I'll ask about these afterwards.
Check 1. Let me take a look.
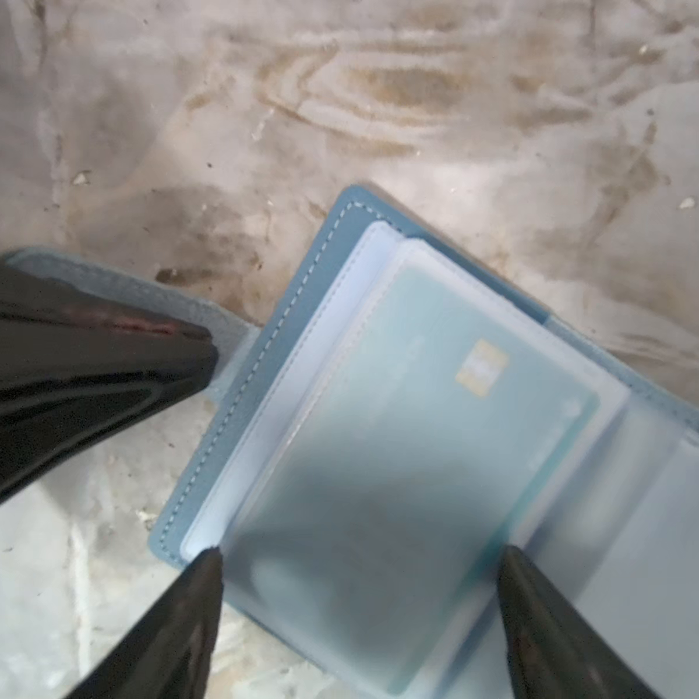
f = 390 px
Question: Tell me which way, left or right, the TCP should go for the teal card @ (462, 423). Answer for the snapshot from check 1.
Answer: right

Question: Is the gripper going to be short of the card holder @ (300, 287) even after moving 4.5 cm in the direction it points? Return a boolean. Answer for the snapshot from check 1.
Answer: false

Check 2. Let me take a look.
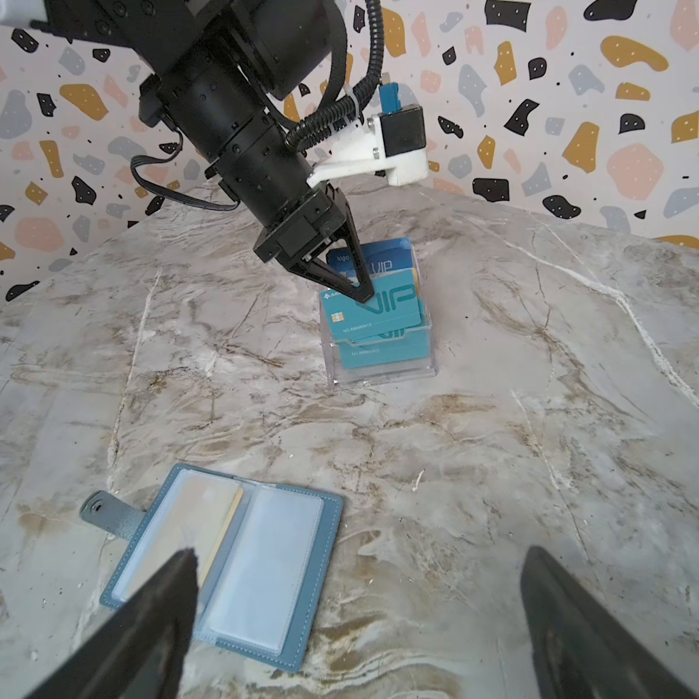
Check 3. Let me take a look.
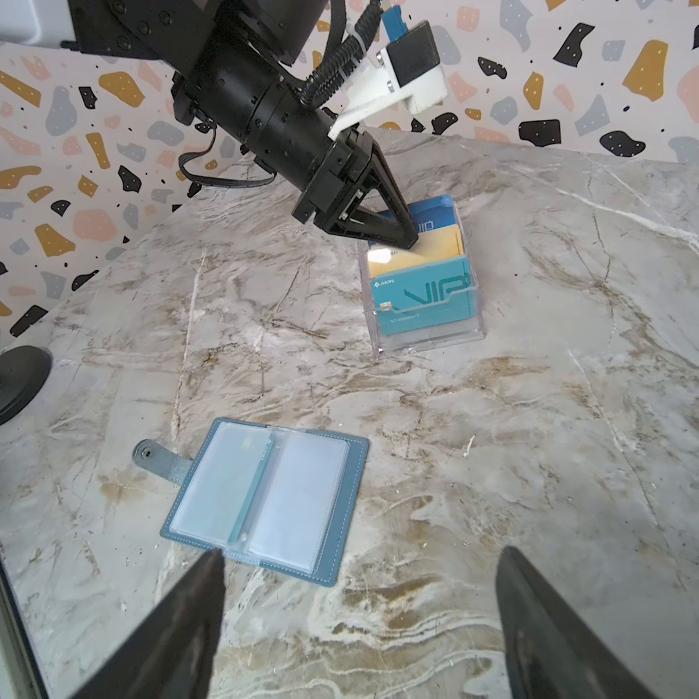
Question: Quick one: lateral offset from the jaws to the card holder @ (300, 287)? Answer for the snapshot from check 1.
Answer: left: 1.4 cm

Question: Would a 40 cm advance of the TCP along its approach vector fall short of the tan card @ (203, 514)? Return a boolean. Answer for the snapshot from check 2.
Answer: false

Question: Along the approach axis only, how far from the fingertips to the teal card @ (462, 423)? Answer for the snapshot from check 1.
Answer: approx. 1.2 cm

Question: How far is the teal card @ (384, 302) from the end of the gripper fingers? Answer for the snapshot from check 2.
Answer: approx. 28.5 cm

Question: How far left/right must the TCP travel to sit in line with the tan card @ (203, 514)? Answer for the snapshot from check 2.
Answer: left: 12.0 cm

